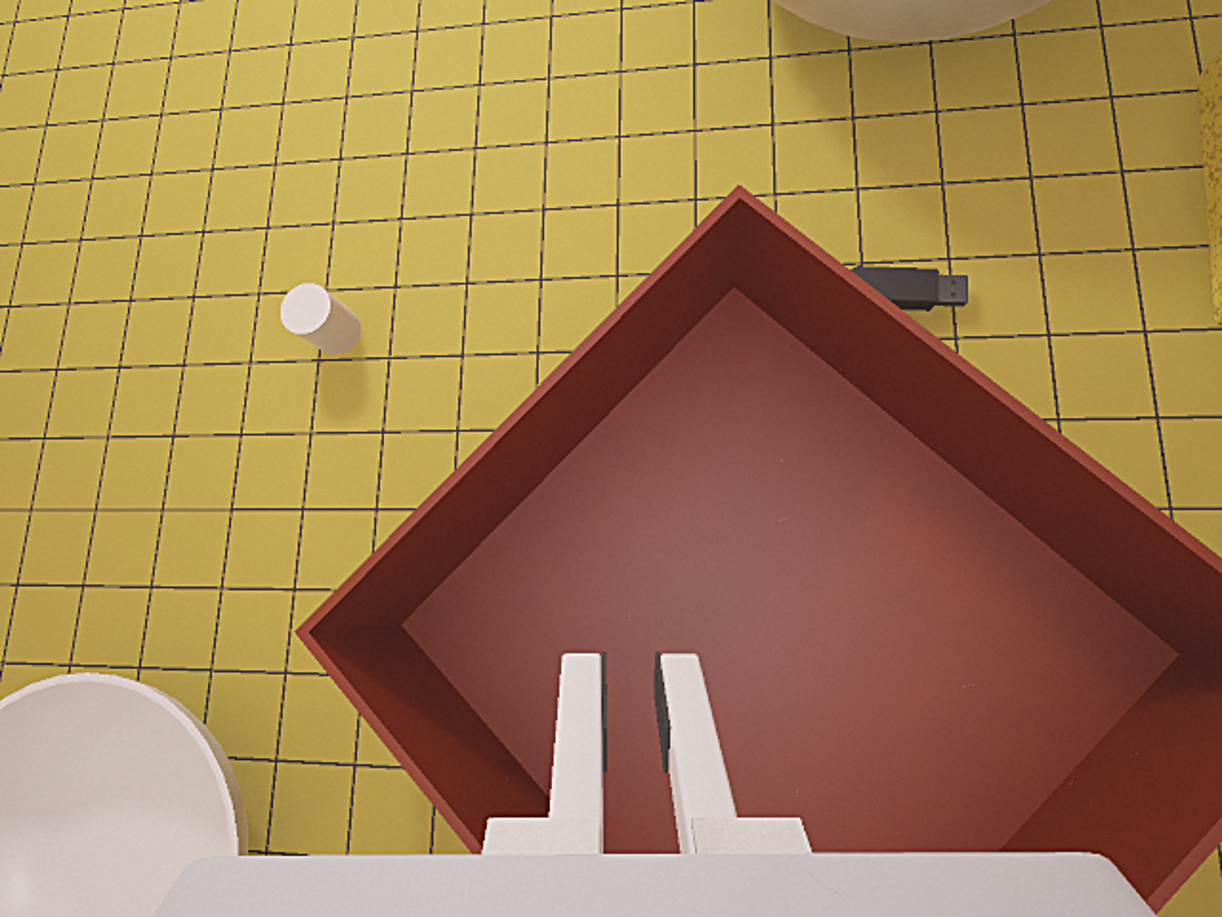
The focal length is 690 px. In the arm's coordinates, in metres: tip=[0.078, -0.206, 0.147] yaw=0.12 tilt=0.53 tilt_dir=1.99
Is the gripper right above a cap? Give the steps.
Cap: at (319, 319)
Spot straight below the gripper: (656, 649)
Gap right in the image ~ -0.143 m
Gap up in the image ~ 0.137 m
Image right, in the arm's axes = (cos(yaw), sin(yaw)) = (cos(0.12), sin(0.12)) = (0.993, 0.120)
Image up, in the arm's axes = (-sin(yaw), cos(yaw)) = (-0.120, 0.993)
Move = gap right * image right + gap up * image up = -0.143 * (0.993, 0.120) + 0.137 * (-0.120, 0.993) = (-0.158, 0.119) m
Target = tip + move = (0.078, -0.206) + (-0.158, 0.119) = (-0.080, -0.087) m
Length of the move = sqrt((-0.158)**2 + 0.119**2) = 0.198 m
Lined up (within 0.02 m)? 0.198 >= 0.02, so no
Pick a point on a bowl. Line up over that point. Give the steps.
Bowl: at (107, 797)
Spot straight below the gripper: (656, 649)
Gap right in the image ~ -0.234 m
Gap up in the image ~ -0.064 m
Image right, in the arm's axes = (cos(yaw), sin(yaw)) = (cos(0.12), sin(0.12)) = (0.993, 0.120)
Image up, in the arm's axes = (-sin(yaw), cos(yaw)) = (-0.120, 0.993)
Move = gap right * image right + gap up * image up = -0.234 * (0.993, 0.120) + (-0.064) * (-0.120, 0.993) = (-0.225, -0.092) m
Target = tip + move = (0.078, -0.206) + (-0.225, -0.092) = (-0.147, -0.298) m
Length of the move = sqrt((-0.225)**2 + (-0.092)**2) = 0.243 m
Lined up before the move (within 0.02 m)? 0.243 >= 0.02, so no
